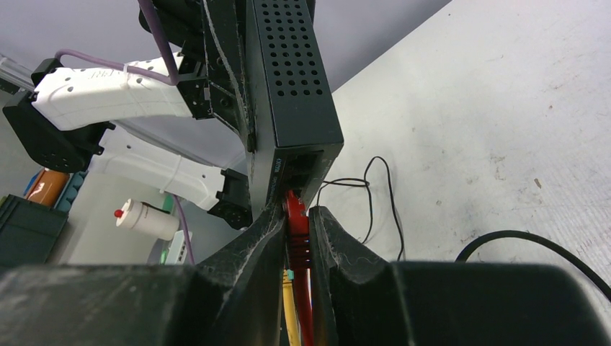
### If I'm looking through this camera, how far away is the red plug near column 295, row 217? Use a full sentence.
The distance from the camera to the red plug near column 295, row 217 is 12.9 centimeters.

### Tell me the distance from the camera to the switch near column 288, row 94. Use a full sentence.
Seen from the camera, the switch near column 288, row 94 lies at a depth of 11.6 centimeters.

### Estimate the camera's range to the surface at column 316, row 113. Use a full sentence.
The z-distance from the camera to the surface at column 316, row 113 is 11.5 centimeters.

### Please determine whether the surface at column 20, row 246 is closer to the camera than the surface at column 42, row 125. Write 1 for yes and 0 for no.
0

